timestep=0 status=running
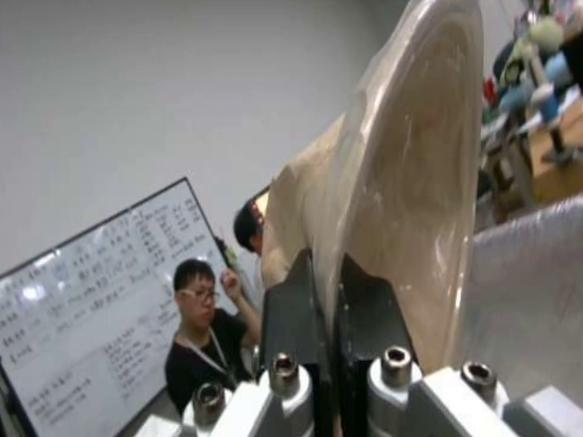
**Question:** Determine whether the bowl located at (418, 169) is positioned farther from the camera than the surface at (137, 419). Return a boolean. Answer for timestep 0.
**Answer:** False

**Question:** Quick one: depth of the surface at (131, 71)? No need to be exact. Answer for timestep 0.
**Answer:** About 3.0 m

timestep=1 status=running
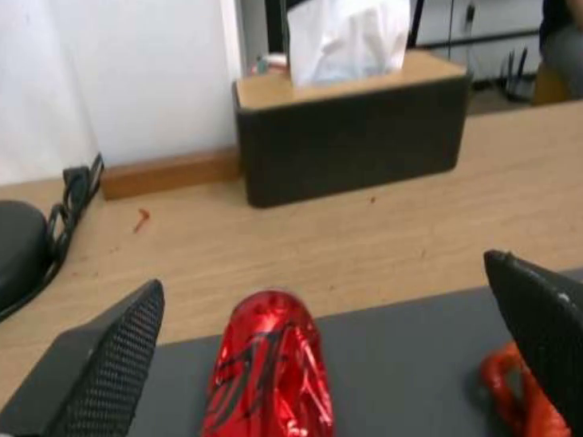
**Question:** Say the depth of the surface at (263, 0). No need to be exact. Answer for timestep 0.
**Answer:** About 4.2 m

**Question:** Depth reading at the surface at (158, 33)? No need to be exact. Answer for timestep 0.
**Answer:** About 3.3 m

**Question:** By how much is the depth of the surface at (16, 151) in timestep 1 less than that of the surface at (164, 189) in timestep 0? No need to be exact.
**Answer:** 2.4 m

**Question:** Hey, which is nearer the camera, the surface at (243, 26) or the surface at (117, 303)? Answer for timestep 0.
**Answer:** The surface at (117, 303)

